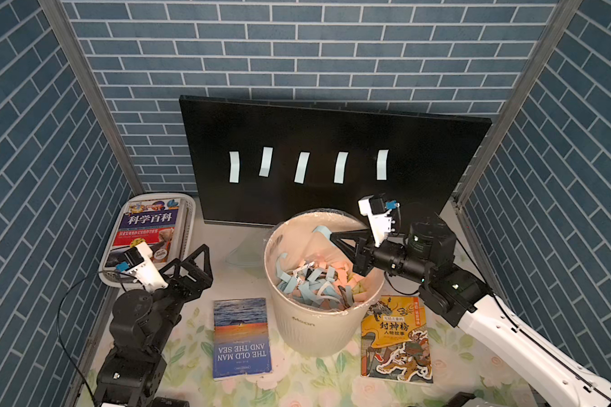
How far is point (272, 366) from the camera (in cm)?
84.9
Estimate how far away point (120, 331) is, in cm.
46.7
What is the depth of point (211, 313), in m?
0.936
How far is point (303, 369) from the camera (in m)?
0.847
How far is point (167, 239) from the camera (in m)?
0.954
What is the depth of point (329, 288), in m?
0.839
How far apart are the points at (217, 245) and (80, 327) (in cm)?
43.2
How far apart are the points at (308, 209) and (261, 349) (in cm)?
38.8
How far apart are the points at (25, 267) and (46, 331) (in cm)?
16.7
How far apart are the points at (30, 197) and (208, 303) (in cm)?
48.9
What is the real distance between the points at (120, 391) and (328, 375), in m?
0.512
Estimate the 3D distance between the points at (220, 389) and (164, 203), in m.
0.573
